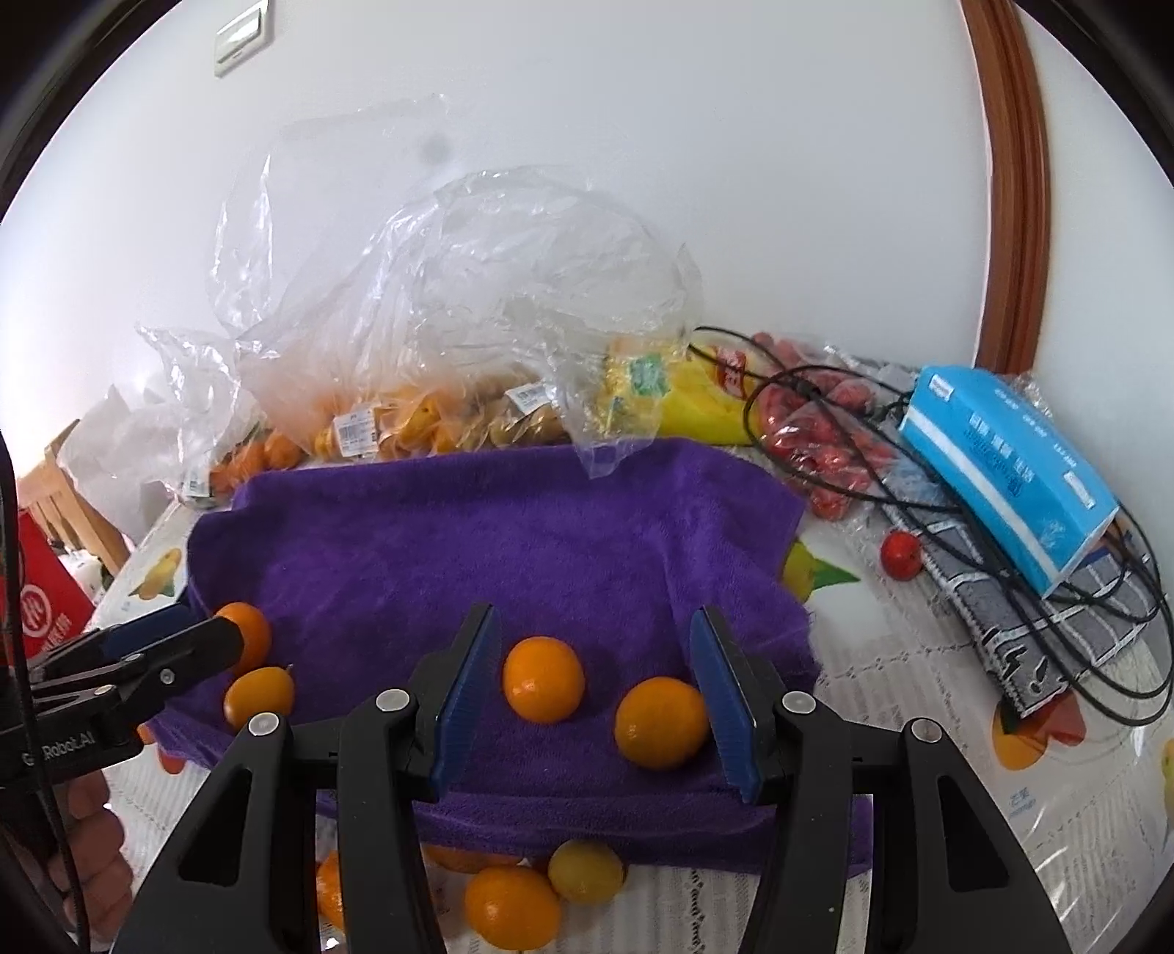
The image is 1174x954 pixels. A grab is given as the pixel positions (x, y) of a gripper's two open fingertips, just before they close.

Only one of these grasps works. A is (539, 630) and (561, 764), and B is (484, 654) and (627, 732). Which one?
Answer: A

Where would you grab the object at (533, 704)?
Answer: [[486, 713], [608, 669]]

